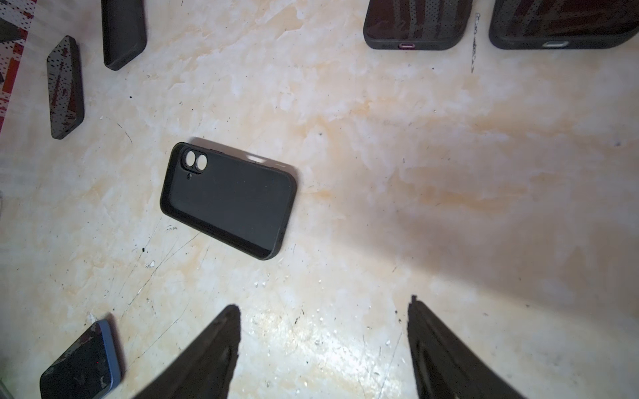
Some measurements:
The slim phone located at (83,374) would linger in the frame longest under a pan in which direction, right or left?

Left.

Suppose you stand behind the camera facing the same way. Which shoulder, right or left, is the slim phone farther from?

Right.

